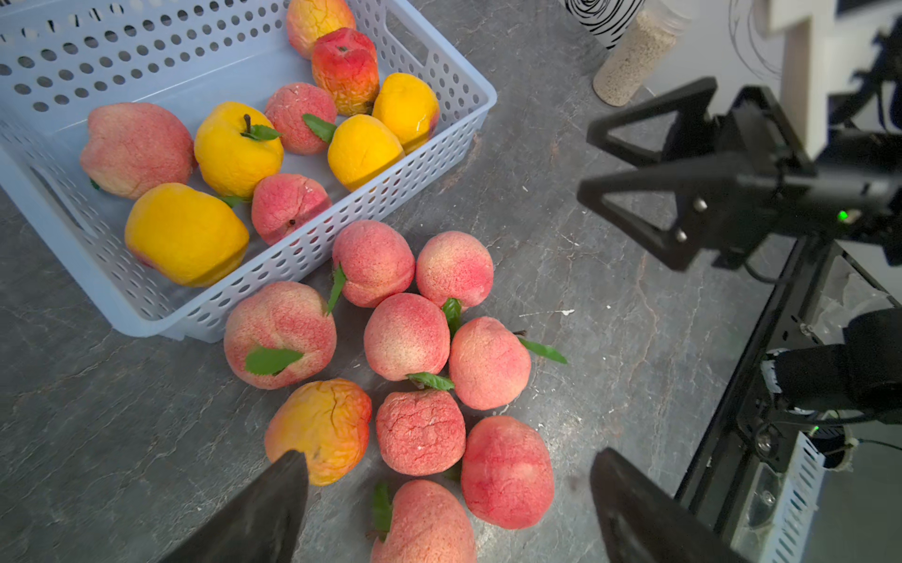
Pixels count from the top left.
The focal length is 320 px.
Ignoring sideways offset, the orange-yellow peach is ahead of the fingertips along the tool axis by 7.9 centimetres.
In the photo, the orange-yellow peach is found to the left of the gripper.
